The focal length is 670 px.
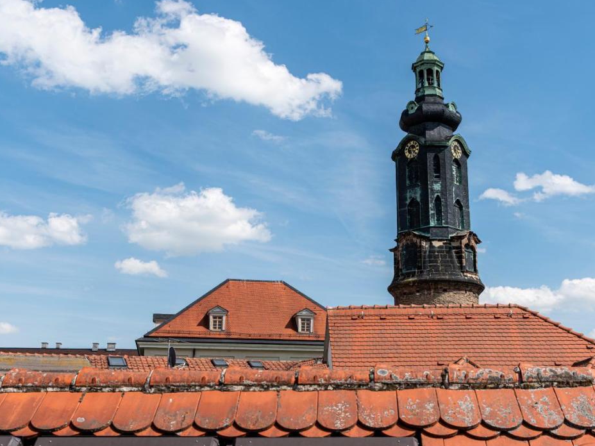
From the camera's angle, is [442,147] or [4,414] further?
[442,147]

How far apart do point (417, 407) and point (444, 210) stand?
29484mm

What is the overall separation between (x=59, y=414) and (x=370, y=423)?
119cm

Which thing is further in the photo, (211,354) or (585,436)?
(211,354)

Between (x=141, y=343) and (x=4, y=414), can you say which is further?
(x=141, y=343)

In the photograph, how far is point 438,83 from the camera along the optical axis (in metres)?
35.8

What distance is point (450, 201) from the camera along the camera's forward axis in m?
31.5

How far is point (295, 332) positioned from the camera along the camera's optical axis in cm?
4048

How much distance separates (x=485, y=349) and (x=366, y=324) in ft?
10.0

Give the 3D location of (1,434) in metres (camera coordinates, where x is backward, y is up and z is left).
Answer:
(-2.55, -0.78, 1.09)

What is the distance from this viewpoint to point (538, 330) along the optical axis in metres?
16.8

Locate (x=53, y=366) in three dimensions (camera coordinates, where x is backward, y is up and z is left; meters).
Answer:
(-13.27, -2.78, 4.70)

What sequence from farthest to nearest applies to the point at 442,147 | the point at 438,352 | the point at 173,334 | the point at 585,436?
the point at 173,334
the point at 442,147
the point at 438,352
the point at 585,436

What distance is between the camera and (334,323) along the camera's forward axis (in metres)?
17.3

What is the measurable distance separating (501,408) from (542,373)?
0.26 m

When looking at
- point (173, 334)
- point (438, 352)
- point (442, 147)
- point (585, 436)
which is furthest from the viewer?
point (173, 334)

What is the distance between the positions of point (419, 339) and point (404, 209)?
53.0 ft

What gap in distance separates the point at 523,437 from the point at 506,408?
136 millimetres

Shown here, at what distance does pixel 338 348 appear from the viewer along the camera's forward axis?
16.6 metres

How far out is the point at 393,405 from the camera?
2.59 meters

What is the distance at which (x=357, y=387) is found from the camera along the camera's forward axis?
8.88ft

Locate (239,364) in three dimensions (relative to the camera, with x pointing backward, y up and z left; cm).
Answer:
(-2718, -569, 232)

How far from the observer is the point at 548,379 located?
8.85ft
